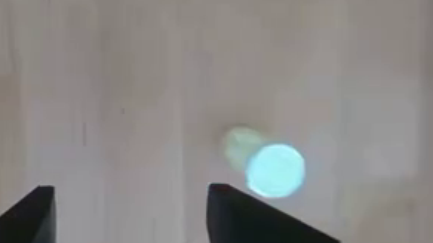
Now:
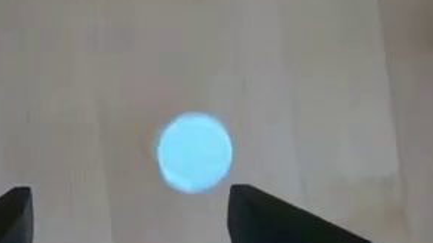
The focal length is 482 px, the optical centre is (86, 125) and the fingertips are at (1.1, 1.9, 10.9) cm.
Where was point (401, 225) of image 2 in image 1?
[408, 216]
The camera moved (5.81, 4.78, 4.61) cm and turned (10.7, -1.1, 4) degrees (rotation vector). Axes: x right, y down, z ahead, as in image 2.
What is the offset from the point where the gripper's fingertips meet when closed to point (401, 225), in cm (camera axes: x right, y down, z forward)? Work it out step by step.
Match in image 1: (408, 216)
Lens distortion: small
Corrected for the turn = (408, 216) rotated by (-10.7, 1.1, -4) degrees = (448, 290)
Shift in y = 290 − 225 = 65 px
Pixels from centre = 290 − 125 = 165 px
Depth = (focal length × move down − pixels from centre × move ahead) / shift = (482 × 4.78 − 165 × 4.61) / 65 = (2303.96 − 760.65) / 65 = 1543.31 / 65 = 23.7 cm
Right of the camera ≈ 15.7 cm
Down from the camera ≈ 5.0 cm
Offset = (right, down, depth) − fingertips = (15.7, 5.0, 23.7) − (1.1, 1.9, 10.9) = (14.6, 3.1, 12.8) cm
Would the fingertips close on that exact spot? no
